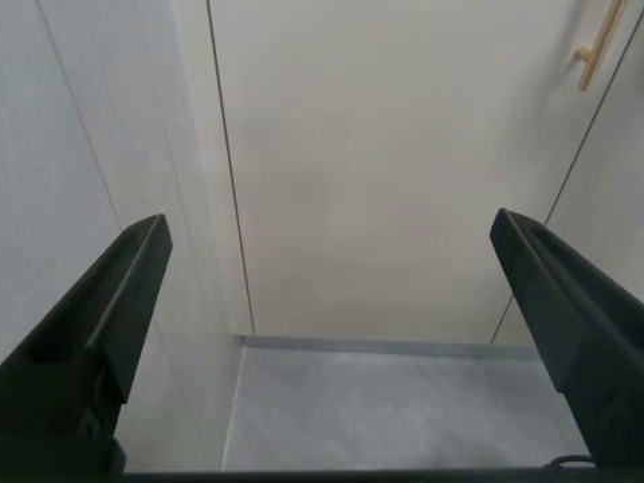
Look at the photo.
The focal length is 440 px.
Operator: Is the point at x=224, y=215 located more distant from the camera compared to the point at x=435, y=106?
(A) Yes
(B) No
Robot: (A) Yes
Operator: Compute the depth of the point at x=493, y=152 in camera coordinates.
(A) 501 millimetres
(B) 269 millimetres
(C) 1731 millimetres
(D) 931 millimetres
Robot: (A) 501 millimetres
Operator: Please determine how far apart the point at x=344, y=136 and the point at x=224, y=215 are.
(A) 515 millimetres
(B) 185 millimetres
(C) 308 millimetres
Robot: (B) 185 millimetres
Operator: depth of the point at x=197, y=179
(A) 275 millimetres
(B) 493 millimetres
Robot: (B) 493 millimetres
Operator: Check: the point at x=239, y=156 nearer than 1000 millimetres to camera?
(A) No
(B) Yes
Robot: (B) Yes
